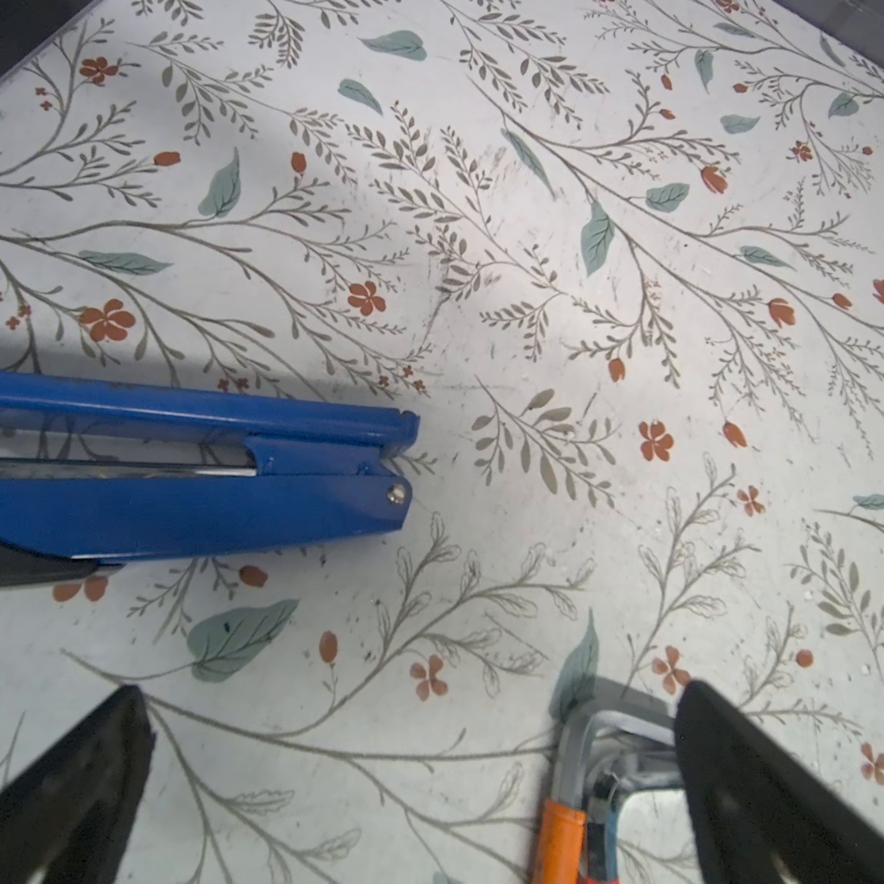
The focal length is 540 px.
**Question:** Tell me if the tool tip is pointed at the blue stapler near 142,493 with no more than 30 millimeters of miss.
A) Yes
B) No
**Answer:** B) No

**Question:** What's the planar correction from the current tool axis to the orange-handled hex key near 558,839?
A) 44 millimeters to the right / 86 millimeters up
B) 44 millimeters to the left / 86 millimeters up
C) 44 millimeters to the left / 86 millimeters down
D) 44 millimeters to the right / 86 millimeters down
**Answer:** D) 44 millimeters to the right / 86 millimeters down

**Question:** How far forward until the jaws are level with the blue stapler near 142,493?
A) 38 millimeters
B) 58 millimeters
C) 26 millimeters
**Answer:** B) 58 millimeters

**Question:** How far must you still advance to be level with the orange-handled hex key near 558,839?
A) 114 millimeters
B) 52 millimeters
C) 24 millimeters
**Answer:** C) 24 millimeters

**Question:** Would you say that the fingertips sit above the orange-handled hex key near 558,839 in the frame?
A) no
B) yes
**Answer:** B) yes

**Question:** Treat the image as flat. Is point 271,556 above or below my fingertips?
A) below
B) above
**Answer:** B) above

